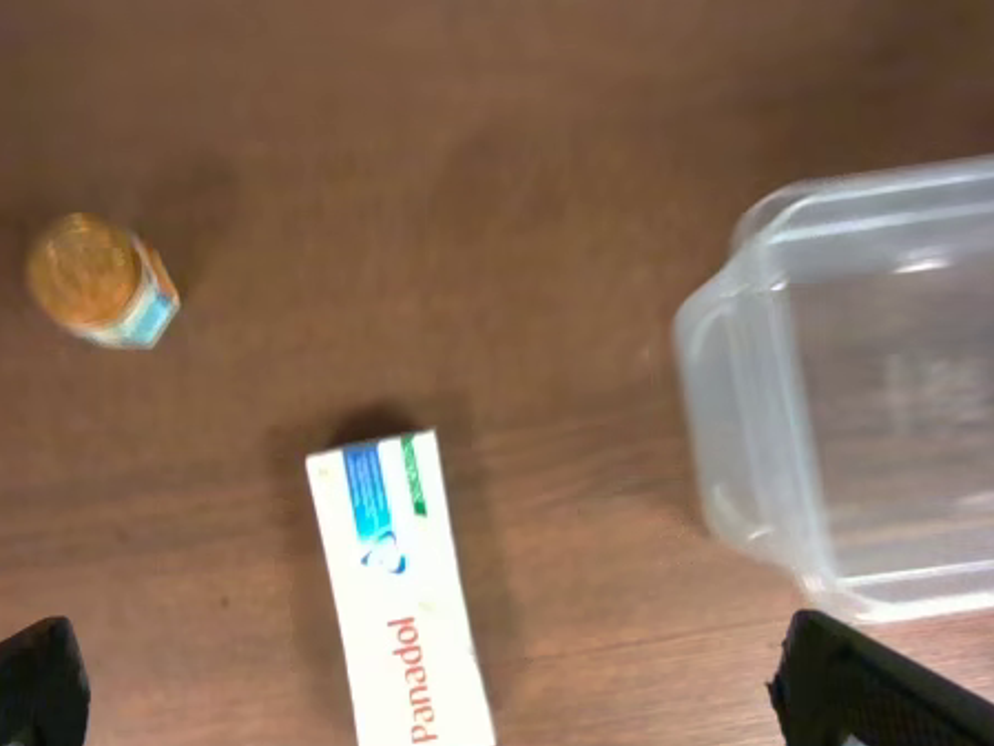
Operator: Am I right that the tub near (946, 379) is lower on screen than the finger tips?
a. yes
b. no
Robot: b
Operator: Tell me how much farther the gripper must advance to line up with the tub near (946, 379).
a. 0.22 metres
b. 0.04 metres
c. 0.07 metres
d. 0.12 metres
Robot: a
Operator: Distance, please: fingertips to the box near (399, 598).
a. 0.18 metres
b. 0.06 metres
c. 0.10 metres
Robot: a
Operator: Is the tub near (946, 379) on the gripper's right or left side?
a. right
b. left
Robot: a
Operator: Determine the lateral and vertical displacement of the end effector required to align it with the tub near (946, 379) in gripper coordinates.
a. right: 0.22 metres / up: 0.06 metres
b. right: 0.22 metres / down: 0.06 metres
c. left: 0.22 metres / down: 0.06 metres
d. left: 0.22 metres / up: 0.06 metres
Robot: b
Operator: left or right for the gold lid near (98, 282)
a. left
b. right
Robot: a
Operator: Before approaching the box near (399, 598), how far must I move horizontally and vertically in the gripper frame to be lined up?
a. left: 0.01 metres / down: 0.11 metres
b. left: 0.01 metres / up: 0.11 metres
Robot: a
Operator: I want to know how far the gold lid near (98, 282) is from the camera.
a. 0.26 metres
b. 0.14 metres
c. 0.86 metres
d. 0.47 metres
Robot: a
